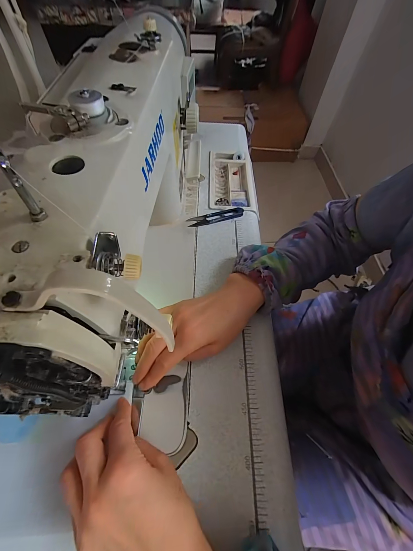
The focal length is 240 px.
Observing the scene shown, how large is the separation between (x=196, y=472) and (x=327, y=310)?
39.8 cm

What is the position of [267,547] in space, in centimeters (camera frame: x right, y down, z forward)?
(5.0, 22.4, 20.3)

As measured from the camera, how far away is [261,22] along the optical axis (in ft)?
5.498

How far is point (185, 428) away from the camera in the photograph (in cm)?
27.6

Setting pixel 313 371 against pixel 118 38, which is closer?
pixel 118 38

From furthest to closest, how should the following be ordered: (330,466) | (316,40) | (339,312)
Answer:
(316,40)
(339,312)
(330,466)

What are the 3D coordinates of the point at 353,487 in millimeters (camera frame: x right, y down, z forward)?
(223, 323, 376)

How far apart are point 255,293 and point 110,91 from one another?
0.257 metres

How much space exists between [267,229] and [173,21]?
6.066ft

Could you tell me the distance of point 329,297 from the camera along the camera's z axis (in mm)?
559

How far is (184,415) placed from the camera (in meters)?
0.281

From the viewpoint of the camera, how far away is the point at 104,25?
1.181 meters

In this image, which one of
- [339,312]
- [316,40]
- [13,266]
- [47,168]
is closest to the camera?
[13,266]

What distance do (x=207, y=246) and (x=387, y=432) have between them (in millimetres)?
324

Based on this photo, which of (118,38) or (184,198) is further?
(184,198)

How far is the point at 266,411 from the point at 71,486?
0.203 metres

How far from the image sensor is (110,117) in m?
0.194

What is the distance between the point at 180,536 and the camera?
190 mm

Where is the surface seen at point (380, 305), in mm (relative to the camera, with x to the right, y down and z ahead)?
(203, 36, 287)

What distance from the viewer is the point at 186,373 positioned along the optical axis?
304 millimetres

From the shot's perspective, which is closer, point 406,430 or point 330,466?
point 406,430

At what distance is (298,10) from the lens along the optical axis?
5.310ft

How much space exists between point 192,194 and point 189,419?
38.1cm
